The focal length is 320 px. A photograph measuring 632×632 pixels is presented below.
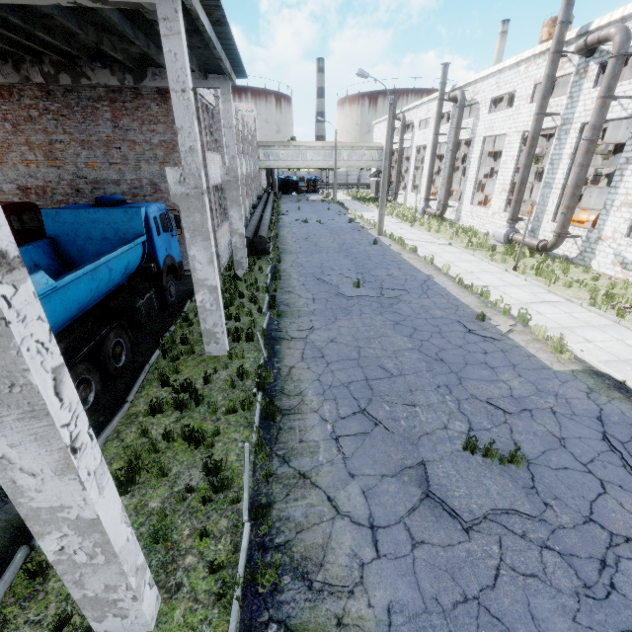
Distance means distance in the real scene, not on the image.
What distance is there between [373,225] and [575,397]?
74.5ft

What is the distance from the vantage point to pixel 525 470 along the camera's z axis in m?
5.64

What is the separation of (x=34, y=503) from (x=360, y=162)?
177 ft

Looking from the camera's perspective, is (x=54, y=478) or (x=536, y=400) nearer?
(x=54, y=478)

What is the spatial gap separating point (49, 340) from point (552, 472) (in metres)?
7.44

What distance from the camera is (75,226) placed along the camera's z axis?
373 inches

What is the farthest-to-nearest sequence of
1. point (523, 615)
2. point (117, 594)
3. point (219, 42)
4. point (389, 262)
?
point (389, 262)
point (219, 42)
point (523, 615)
point (117, 594)

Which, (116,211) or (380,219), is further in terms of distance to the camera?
(380,219)

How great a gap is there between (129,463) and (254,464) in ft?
6.82

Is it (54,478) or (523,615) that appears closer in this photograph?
(54,478)

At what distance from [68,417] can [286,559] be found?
3555 millimetres

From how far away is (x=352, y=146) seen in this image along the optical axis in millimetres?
48188

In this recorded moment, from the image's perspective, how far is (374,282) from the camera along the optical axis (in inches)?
568

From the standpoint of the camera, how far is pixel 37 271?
543cm

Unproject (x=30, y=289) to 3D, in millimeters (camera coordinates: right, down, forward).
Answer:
(-1944, -178, 2148)

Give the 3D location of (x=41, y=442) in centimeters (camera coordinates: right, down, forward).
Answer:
(-207, 96, 239)

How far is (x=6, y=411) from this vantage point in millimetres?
2236

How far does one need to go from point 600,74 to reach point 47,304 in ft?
81.2

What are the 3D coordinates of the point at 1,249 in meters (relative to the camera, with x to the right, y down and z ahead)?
(-1.94, -0.41, 1.95)

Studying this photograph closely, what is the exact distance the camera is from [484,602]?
3941mm

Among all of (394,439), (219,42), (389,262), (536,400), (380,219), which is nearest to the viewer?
(394,439)

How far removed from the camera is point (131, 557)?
331 centimetres

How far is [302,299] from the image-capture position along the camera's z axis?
42.0 ft
